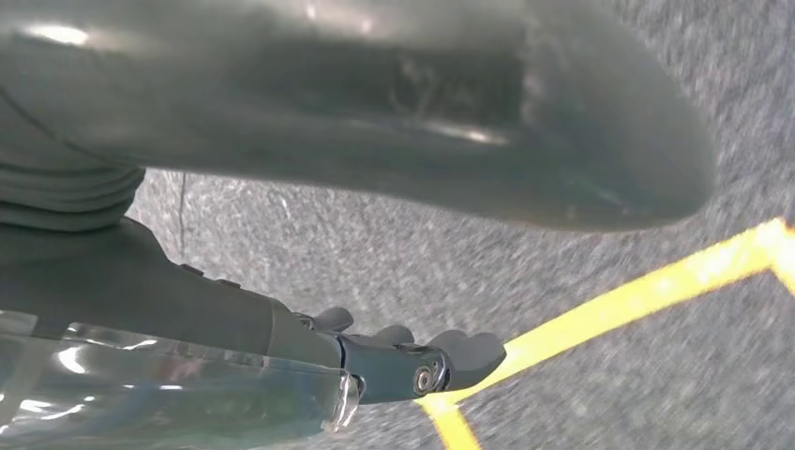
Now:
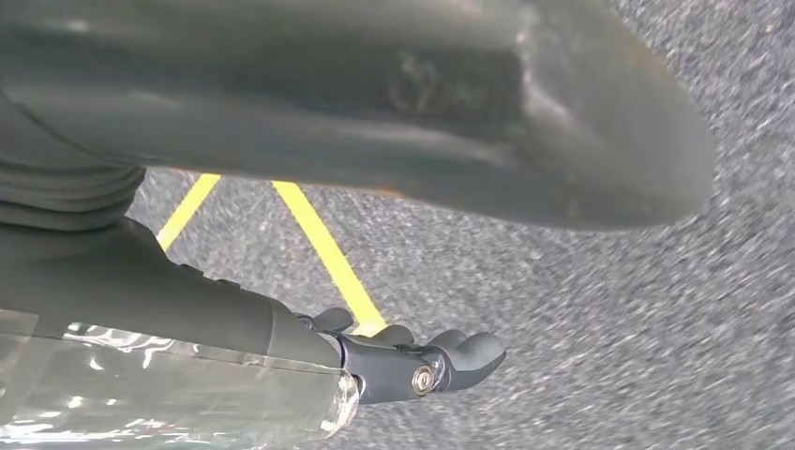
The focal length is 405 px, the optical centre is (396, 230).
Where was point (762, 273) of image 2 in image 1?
out of view
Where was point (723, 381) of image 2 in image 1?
out of view
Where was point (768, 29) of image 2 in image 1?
out of view
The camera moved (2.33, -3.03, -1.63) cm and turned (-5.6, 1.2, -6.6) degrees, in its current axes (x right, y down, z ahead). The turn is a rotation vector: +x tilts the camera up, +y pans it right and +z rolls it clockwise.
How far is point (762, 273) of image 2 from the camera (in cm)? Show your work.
Same point in image 1: out of view, so can't triangulate
Depth ≈ 46.4 cm
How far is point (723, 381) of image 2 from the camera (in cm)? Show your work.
Same point in image 1: out of view, so can't triangulate
Depth ≈ 47.8 cm
